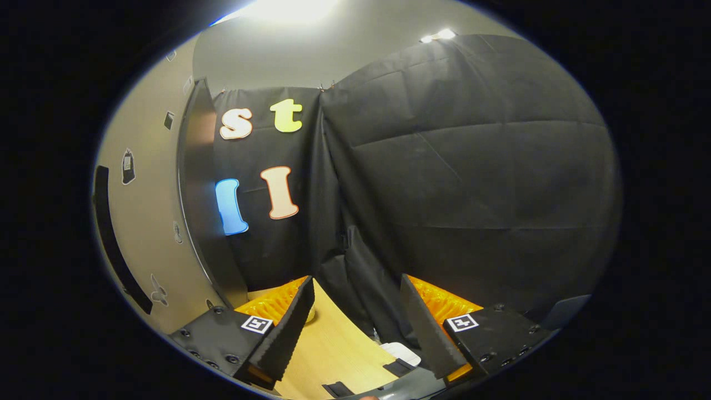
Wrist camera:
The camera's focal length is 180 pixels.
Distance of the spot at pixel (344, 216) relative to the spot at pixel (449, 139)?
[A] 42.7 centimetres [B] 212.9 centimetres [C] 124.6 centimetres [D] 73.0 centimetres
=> [D] 73.0 centimetres
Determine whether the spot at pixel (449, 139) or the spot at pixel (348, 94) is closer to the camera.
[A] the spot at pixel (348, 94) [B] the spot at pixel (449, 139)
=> [B] the spot at pixel (449, 139)
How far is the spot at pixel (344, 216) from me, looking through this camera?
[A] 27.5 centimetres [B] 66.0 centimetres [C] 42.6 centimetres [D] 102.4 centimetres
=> [D] 102.4 centimetres
